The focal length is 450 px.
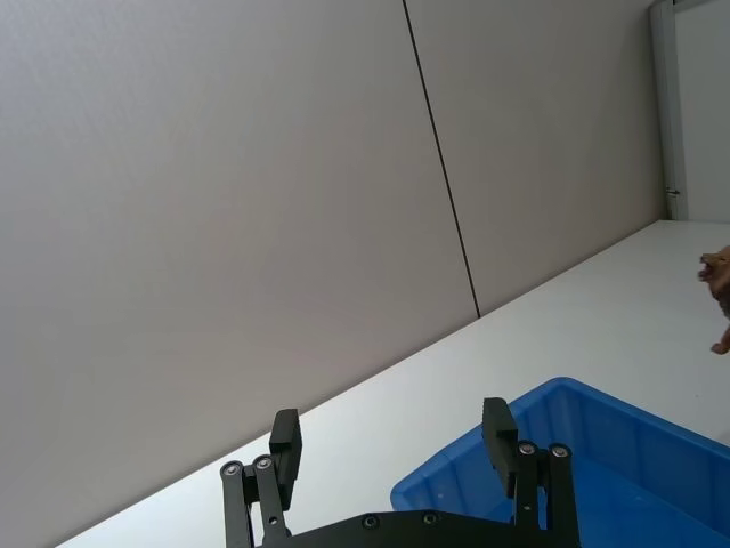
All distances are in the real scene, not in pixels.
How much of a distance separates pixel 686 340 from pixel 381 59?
45.4cm

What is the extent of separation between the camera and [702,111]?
67.0 cm

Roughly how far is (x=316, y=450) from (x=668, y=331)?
40.5cm

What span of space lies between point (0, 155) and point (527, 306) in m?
0.609

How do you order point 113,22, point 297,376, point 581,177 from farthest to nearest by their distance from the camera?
point 581,177 > point 297,376 > point 113,22

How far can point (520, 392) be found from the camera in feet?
1.532

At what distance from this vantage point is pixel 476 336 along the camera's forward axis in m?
0.588

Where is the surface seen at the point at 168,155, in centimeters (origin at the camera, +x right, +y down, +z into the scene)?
(-19.4, -10.9, 43.7)

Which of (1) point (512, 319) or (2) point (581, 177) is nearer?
(1) point (512, 319)

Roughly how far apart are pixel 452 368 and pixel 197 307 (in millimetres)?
297

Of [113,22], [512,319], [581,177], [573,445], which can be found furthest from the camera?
[581,177]

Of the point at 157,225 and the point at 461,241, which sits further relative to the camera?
the point at 461,241

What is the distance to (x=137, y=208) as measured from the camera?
43.2 cm

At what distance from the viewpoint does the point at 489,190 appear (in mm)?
614

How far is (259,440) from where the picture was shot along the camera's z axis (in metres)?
0.502

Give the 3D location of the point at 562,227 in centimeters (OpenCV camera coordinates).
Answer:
(30.1, -6.0, 68.9)

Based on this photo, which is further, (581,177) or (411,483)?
(581,177)

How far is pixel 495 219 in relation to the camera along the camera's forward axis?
627mm

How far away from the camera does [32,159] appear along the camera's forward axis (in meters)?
0.391

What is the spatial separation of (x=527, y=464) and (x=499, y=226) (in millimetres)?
518

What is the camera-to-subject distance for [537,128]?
2.080 ft

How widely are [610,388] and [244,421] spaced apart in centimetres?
38.2

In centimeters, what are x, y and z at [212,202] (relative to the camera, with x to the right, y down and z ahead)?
(-15.9, -6.6, 46.2)
